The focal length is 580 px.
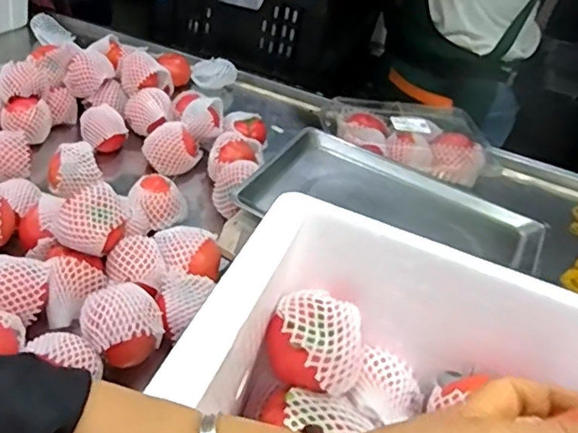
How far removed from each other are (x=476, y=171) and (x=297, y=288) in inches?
24.67

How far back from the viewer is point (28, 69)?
0.924 m

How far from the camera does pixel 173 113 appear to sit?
3.270ft

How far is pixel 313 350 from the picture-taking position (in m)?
0.483

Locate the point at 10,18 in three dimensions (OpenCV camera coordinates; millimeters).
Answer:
(-663, -472, 1250)

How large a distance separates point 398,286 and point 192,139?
1.688ft

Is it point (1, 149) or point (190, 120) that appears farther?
point (190, 120)

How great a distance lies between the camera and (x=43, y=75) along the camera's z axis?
946 millimetres

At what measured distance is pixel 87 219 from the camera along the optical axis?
0.645 meters

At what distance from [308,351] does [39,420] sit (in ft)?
0.949

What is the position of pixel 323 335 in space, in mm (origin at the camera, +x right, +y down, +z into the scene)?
(23, 92, 489)

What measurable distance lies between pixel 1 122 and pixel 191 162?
1.060ft

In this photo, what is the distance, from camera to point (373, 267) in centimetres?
52.2

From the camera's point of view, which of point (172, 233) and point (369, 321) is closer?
point (369, 321)

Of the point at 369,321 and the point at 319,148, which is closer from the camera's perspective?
the point at 369,321

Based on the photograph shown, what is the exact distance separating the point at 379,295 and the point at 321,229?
3.12 inches

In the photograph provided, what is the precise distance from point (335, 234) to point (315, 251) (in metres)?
0.023

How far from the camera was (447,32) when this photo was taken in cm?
127.7

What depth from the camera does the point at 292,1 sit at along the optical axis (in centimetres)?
122.8

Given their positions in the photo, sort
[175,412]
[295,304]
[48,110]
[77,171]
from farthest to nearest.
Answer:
[48,110] → [77,171] → [295,304] → [175,412]

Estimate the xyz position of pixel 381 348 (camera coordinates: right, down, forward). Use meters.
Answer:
(0.074, 0.112, 0.548)

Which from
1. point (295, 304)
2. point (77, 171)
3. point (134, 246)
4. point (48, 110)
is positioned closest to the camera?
point (295, 304)

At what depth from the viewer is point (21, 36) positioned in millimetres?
1293
